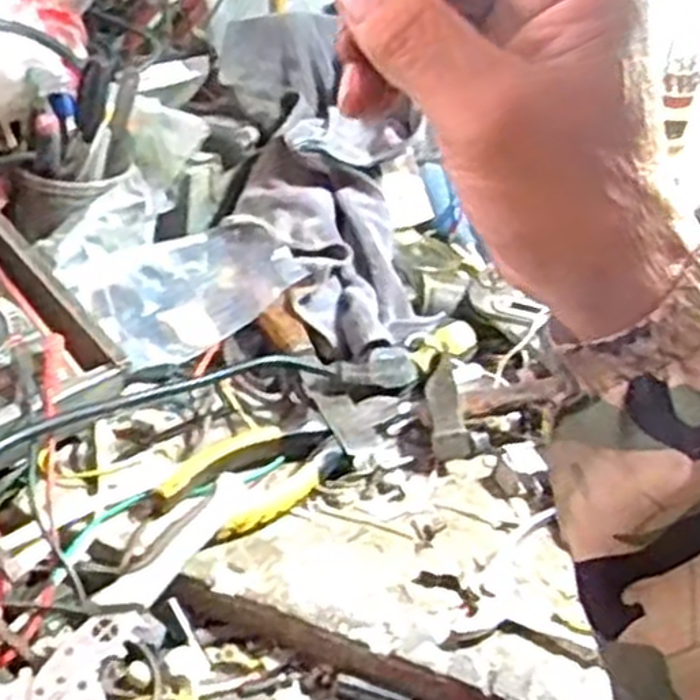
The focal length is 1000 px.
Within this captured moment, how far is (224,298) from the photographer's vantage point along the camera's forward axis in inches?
26.14

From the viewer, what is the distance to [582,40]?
0.813ft

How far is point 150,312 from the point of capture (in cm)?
66.0

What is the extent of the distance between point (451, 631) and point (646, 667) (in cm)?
17.3

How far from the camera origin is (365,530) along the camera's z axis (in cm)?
53.2

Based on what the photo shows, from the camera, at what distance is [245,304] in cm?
65.2

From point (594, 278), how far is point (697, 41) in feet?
2.187

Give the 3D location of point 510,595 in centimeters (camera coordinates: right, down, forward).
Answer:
(8.0, 12.2, 50.5)

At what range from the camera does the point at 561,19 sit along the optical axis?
0.823 ft

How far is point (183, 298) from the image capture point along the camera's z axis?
0.673m

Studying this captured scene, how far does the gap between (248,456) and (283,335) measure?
10.6 centimetres

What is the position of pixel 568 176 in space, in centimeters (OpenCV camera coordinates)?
(5.5, -4.4, 25.1)

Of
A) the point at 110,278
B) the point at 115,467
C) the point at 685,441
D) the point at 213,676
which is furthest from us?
the point at 110,278

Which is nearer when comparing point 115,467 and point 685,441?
point 685,441

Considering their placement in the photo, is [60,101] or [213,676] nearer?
[213,676]

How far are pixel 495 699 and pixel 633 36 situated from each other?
32.1 centimetres

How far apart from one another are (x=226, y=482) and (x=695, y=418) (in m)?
0.281

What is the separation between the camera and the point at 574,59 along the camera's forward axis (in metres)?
0.247

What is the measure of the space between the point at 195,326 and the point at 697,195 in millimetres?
468

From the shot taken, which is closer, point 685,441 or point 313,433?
point 685,441

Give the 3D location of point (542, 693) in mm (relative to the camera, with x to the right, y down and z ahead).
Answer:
(87, 156, 463)

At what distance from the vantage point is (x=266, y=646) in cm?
49.0

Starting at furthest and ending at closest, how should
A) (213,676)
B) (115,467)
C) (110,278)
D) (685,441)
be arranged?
(110,278), (115,467), (213,676), (685,441)
